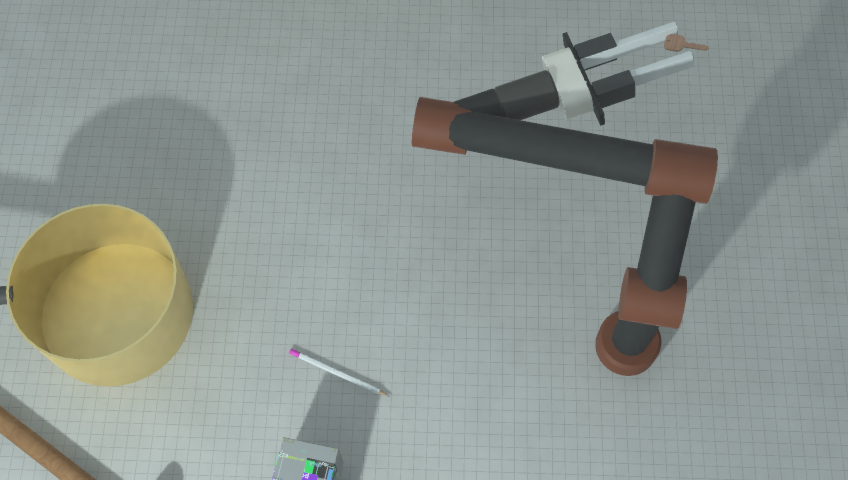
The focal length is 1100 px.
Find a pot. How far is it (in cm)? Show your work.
Position in the image: (100, 294)
Edges: (37, 228), (169, 360)
Size in the image = √((169 − 37)² + (360 − 228)²) = 187 px
Physical size ≈ 22.6 cm
Distance from the camera = focal length × physical size ÷ size in the image = 1100 × 22.6 ÷ 187 = 132.9 cm
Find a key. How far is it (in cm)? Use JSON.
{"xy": [680, 43], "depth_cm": 128.7}
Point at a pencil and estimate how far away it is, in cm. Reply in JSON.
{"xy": [337, 372], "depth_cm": 136.0}
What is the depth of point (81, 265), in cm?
142.1
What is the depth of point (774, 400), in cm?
135.0
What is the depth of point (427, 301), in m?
1.40
